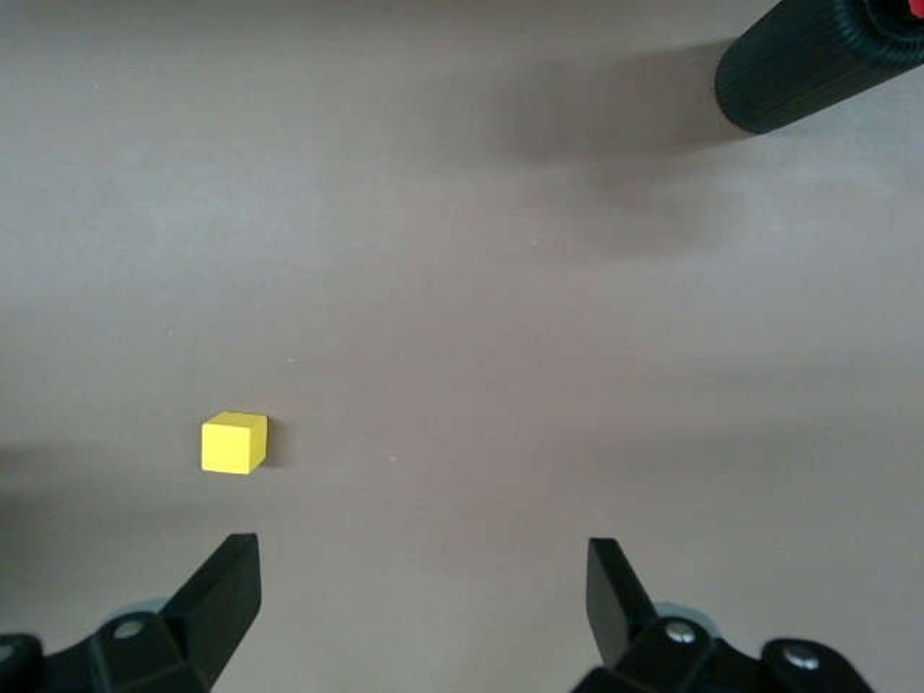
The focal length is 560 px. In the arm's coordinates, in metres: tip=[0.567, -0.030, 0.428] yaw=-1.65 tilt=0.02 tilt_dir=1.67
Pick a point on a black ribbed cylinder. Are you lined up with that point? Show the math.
Black ribbed cylinder: at (813, 54)
Where the gripper would land: (461, 356)
Gap right in the image ≈ 0.253 m
Gap up in the image ≈ 0.235 m
Image right, in the arm's axes = (cos(yaw), sin(yaw)) = (cos(-1.65), sin(-1.65)) = (-0.079, -0.997)
Image up, in the arm's axes = (-sin(yaw), cos(yaw)) = (0.997, -0.079)
Move = gap right × image right + gap up × image up = 0.253 × (-0.079, -0.997) + 0.235 × (0.997, -0.079) = (0.214, -0.271) m
Target = tip + move = (0.567, -0.030) + (0.214, -0.271) = (0.781, -0.301) m
Distance to move = √(0.214² + (-0.271)²) = 0.345 m
Lined up (within 0.02 m)? 0.345 ≥ 0.02, so no
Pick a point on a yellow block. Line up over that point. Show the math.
Yellow block: at (233, 436)
Where the gripper would land: (461, 356)
Gap right in the image ≈ -0.225 m
Gap up in the image ≈ -0.071 m
Image right, in the arm's axes = (cos(yaw), sin(yaw)) = (cos(-1.65), sin(-1.65)) = (-0.079, -0.997)
Image up, in the arm's axes = (-sin(yaw), cos(yaw)) = (0.997, -0.079)
Move = gap right × image right + gap up × image up = -0.225 × (-0.079, -0.997) + (-0.071) × (0.997, -0.079) = (-0.053, 0.230) m
Target = tip + move = (0.567, -0.030) + (-0.053, 0.230) = (0.514, 0.200) m
Distance to move = √((-0.053)² + 0.230²) = 0.236 m
Lined up before moving (within 0.02 m)? 0.236 ≥ 0.02, so no
